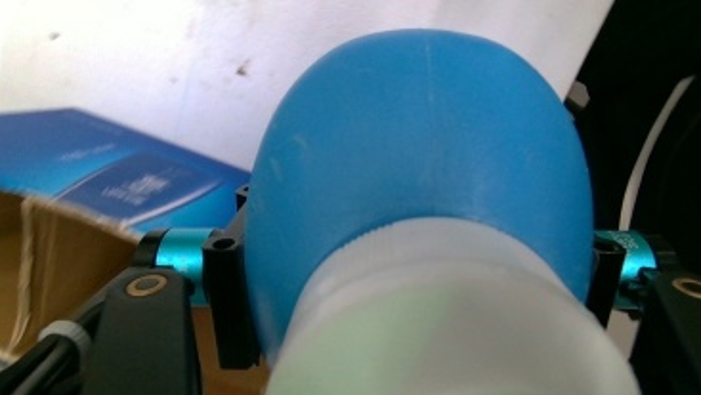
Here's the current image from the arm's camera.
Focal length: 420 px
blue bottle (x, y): 419,149
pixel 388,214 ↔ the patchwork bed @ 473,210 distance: not visible
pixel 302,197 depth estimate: 8.7 cm
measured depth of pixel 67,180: 23.3 cm
